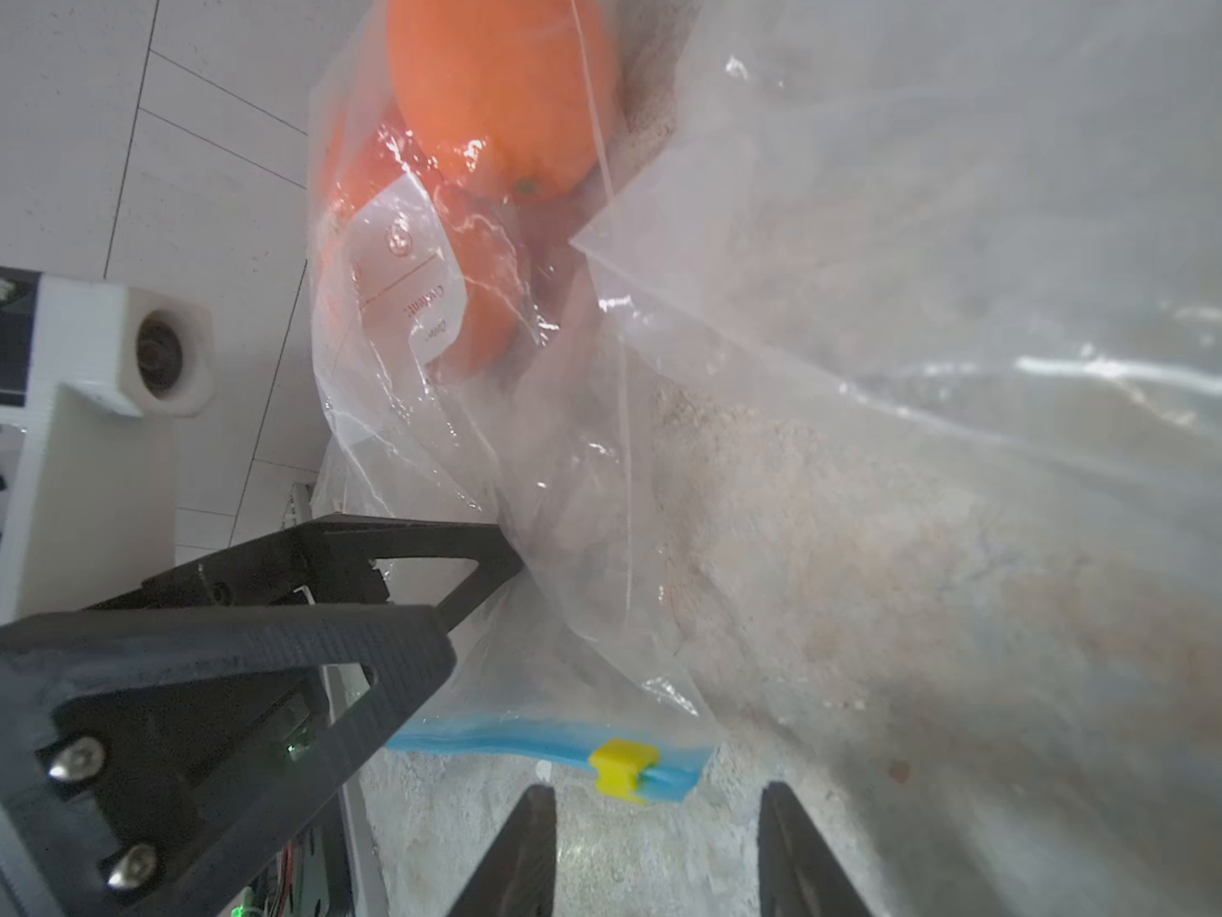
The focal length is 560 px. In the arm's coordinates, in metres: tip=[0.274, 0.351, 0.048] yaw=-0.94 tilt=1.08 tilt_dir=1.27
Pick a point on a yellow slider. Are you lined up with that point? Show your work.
Yellow slider: pixel (622, 769)
Where the gripper would land if lowered vertically: (798, 773)
Error right in the picture ≈ -0.029 m
Error up in the picture ≈ -0.001 m
Picture right, in the arm's axes = (cos(yaw), sin(yaw)) = (cos(-0.94), sin(-0.94)) = (0.590, -0.808)
Picture up, in the arm's axes = (-sin(yaw), cos(yaw)) = (0.808, 0.590)
Move = error right × picture right + error up × picture up = -0.029 × (0.590, -0.808) + (-0.001) × (0.808, 0.590) = (-0.018, 0.023) m
New position = tip + move = (0.274, 0.351) + (-0.018, 0.023) = (0.256, 0.374) m
Distance to move = √((-0.018)² + 0.023²) = 0.029 m
Lined up (within 0.02 m)? 0.029 ≥ 0.02, so no
